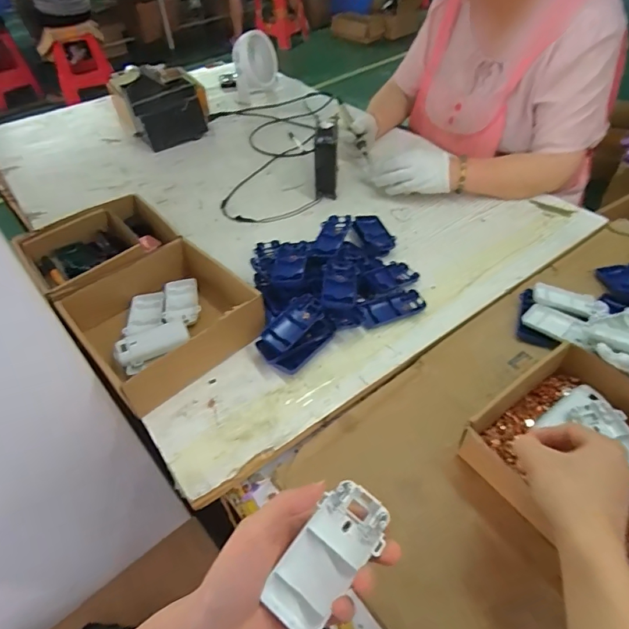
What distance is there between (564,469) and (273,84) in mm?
1209

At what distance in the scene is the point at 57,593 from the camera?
0.559m

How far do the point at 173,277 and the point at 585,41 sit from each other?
2.557ft

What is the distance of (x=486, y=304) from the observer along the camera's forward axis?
660 mm

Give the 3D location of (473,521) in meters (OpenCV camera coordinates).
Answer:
(0.165, 0.215, 0.465)

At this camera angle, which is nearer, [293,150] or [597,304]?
[597,304]

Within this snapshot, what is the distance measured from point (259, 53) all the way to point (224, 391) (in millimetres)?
974

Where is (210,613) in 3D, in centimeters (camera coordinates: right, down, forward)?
(-6.4, 18.4, 27.4)

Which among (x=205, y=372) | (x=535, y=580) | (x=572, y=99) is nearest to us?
(x=535, y=580)

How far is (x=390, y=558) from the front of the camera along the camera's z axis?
29.7 cm

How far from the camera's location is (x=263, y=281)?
0.660 m

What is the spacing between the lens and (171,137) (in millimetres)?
1049

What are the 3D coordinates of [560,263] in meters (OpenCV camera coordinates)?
(0.391, -0.081, 0.718)

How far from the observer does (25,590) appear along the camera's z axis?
544 mm

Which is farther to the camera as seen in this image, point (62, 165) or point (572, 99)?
point (62, 165)

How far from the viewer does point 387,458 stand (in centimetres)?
51.4

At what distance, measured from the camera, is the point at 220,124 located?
43.83 inches

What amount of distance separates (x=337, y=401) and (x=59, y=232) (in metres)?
0.516

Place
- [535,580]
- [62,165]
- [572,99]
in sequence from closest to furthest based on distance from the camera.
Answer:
[535,580], [572,99], [62,165]

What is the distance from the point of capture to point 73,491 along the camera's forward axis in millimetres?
562

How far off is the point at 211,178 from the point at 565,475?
0.830 meters

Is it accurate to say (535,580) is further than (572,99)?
No

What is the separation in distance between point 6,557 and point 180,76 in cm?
102.7
